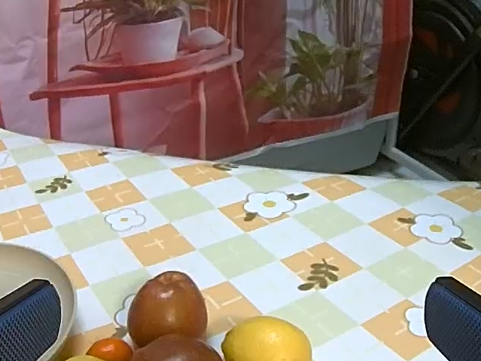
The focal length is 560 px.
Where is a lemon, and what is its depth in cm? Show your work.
Pixel: (266, 353)
Edges: (225, 359), (310, 346)
Apparent size = √((310 - 225)² + (359 - 346)²) = 86 px
Real size ≈ 5.9 cm
Distance = focal length × real size / apparent size = 560 × 5.9 / 86 = 38.4 cm
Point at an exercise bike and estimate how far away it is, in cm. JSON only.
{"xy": [479, 81], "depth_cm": 137.4}
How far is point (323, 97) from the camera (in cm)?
137.9
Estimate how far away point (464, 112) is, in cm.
144.8
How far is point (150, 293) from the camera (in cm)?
40.2
